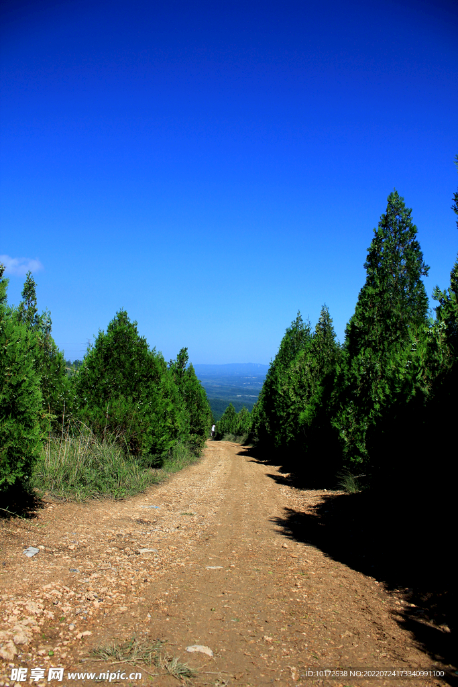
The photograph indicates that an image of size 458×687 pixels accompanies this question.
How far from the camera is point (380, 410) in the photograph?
6.96 m

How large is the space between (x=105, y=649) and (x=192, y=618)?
0.89 m

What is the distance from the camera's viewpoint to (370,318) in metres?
10.5

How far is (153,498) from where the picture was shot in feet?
27.7

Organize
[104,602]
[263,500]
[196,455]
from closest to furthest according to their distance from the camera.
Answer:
[104,602] → [263,500] → [196,455]

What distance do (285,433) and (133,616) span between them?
47.5 ft

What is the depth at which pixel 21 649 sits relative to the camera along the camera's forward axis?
2717 mm

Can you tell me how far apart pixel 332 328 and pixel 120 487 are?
65.7ft

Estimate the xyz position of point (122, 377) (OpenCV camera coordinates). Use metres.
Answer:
(-2.91, 0.93, 10.52)

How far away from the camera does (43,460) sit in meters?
6.93

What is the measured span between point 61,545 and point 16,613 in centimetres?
182

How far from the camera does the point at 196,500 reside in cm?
888

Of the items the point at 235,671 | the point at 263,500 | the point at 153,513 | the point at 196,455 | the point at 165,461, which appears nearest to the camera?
the point at 235,671

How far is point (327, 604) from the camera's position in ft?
12.9

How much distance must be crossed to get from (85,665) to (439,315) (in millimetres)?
5470

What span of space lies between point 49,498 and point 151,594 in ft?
11.5

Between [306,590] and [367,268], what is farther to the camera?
[367,268]

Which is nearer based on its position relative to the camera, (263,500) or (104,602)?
(104,602)

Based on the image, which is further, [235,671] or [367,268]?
[367,268]

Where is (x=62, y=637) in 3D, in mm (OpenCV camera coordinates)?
(-1279, 2257, 2961)

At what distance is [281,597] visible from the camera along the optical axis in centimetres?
404

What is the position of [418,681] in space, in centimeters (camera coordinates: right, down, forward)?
(135, 241, 274)

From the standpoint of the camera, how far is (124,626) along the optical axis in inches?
126
